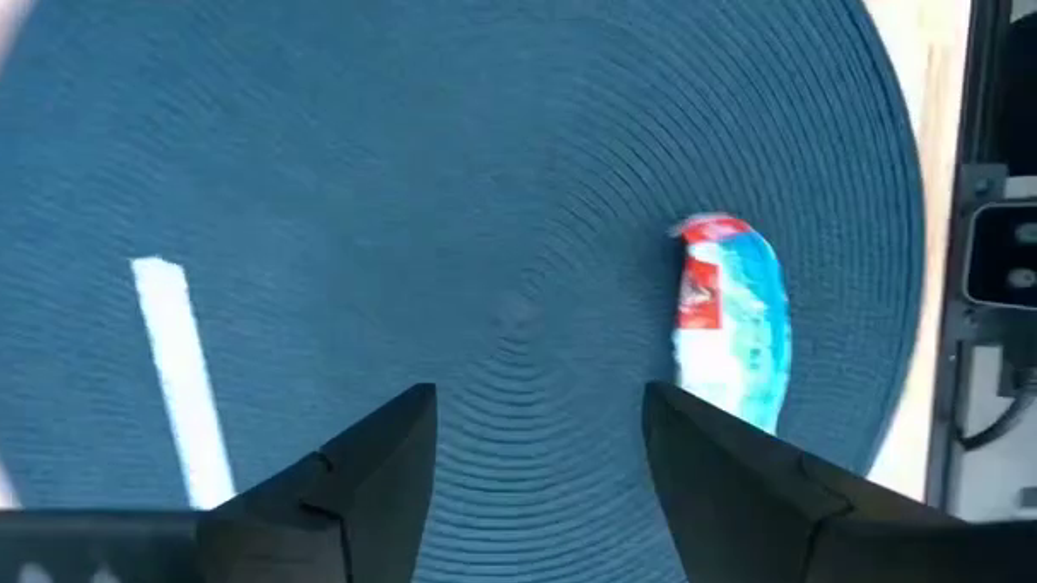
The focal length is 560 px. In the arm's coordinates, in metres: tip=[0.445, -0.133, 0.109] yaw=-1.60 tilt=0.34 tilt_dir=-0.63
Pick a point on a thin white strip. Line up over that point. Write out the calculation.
Thin white strip: at (183, 397)
Spot straight below the gripper: (468, 346)
Offset right in the image ≈ -0.103 m
Offset up in the image ≈ -0.016 m
Image right, in the arm's axes = (cos(yaw), sin(yaw)) = (cos(-1.60), sin(-1.60)) = (-0.029, -1.000)
Image up, in the arm's axes = (-sin(yaw), cos(yaw)) = (1.000, -0.029)
Move = offset right × image right + offset up × image up = -0.103 × (-0.029, -1.000) + (-0.016) × (1.000, -0.029) = (-0.013, 0.103) m
New position = tip + move = (0.445, -0.133) + (-0.013, 0.103) = (0.432, -0.030) m
Length of the move = √((-0.013)² + 0.103²) = 0.104 m
Lined up already (within 0.02 m)? 0.104 ≥ 0.02, so no
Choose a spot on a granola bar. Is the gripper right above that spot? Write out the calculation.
Granola bar: at (733, 325)
Spot straight below the gripper: (468, 346)
Offset right in the image ≈ 0.097 m
Offset up in the image ≈ 0.008 m
Image right, in the arm's axes = (cos(yaw), sin(yaw)) = (cos(-1.60), sin(-1.60)) = (-0.029, -1.000)
Image up, in the arm's axes = (-sin(yaw), cos(yaw)) = (1.000, -0.029)
Move = offset right × image right + offset up × image up = 0.097 × (-0.029, -1.000) + 0.008 × (1.000, -0.029) = (0.005, -0.097) m
New position = tip + move = (0.445, -0.133) + (0.005, -0.097) = (0.450, -0.230) m
Length of the move = √(0.005² + (-0.097)²) = 0.097 m
Lined up (within 0.02 m)? 0.097 ≥ 0.02, so no
